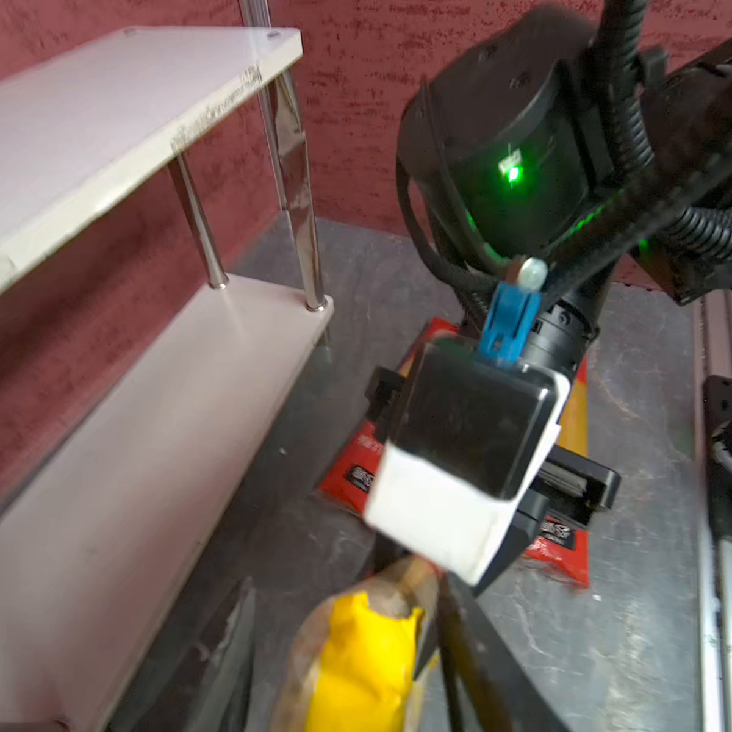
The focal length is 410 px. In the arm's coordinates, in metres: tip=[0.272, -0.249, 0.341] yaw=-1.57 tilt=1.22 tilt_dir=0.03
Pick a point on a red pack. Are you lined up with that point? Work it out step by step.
Red pack: at (556, 550)
Spot straight below the gripper: (379, 717)
Offset right in the picture: about 0.169 m
Offset up in the picture: about 0.111 m
Picture right, in the arm's axes = (cos(yaw), sin(yaw)) = (cos(-1.57), sin(-1.57)) = (0.001, -1.000)
Picture up, in the arm's axes = (-sin(yaw), cos(yaw)) = (1.000, 0.001)
Move = offset right * picture right + offset up * picture up = 0.169 * (0.001, -1.000) + 0.111 * (1.000, 0.001) = (0.111, -0.169) m
New position = tip + move = (0.272, -0.249) + (0.111, -0.169) = (0.383, -0.418) m
Length of the move = sqrt(0.111^2 + (-0.169)^2) = 0.202 m
Lined up (within 0.02 m)? 0.202 >= 0.02, so no
